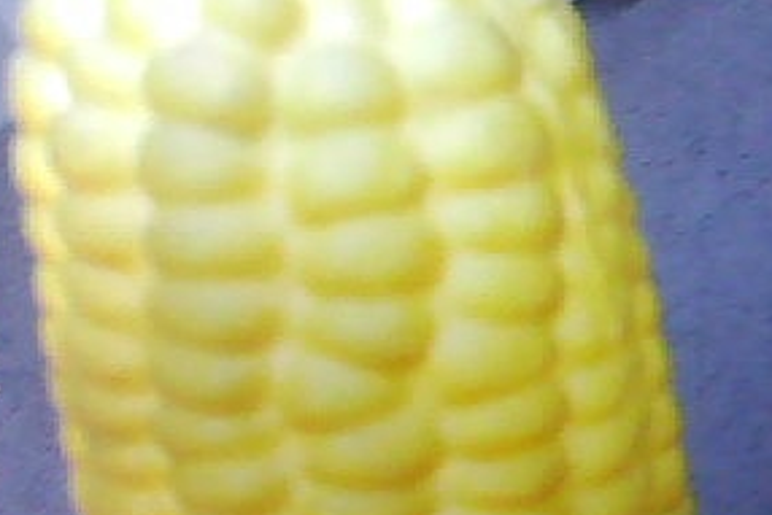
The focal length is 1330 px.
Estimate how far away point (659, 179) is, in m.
0.538
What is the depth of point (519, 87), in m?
0.080
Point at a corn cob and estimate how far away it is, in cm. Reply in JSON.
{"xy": [344, 270], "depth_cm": 7.8}
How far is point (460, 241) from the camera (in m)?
0.080
